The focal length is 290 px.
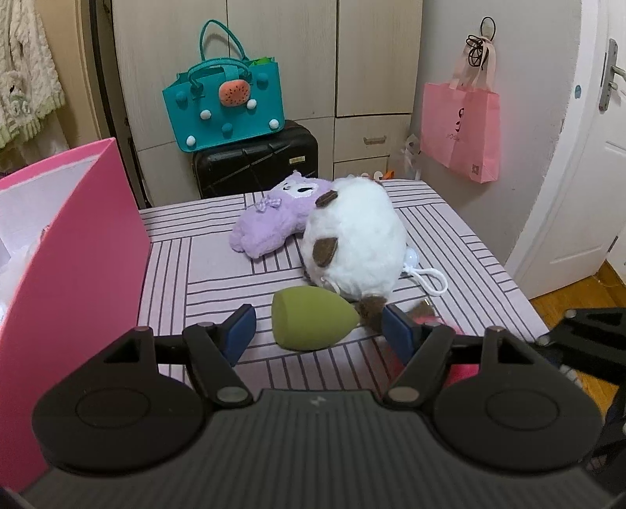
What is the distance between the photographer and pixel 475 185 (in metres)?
0.816

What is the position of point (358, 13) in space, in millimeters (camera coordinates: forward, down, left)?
(739, -751, -143)

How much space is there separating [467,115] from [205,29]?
2.553ft

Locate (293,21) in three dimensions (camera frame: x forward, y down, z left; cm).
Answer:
(70.5, -67.4, 6.9)

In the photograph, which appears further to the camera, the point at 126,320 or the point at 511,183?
the point at 511,183

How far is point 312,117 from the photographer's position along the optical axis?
37.24 inches

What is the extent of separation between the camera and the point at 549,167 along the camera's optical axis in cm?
52.7

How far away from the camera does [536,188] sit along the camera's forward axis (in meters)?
0.584

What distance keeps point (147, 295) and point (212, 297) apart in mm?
57

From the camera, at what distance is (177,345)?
0.286 feet

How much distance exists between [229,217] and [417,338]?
22.5cm

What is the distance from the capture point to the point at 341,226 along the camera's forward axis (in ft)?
0.572

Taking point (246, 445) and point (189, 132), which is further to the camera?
point (189, 132)

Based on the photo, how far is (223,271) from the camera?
0.225m

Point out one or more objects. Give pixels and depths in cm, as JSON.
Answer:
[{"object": "pink open box", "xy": [74, 250], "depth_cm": 11.3}, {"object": "white plush", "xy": [353, 242], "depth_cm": 17.3}, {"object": "teal bag", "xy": [225, 106], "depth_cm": 63.6}, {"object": "striped table", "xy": [220, 270], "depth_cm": 22.6}, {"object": "black suitcase", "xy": [254, 161], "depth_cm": 73.9}, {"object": "green sponge", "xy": [311, 323], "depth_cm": 16.3}]

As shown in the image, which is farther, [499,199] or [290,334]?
[499,199]

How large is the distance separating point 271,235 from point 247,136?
59.6 cm

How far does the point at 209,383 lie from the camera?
0.066 m
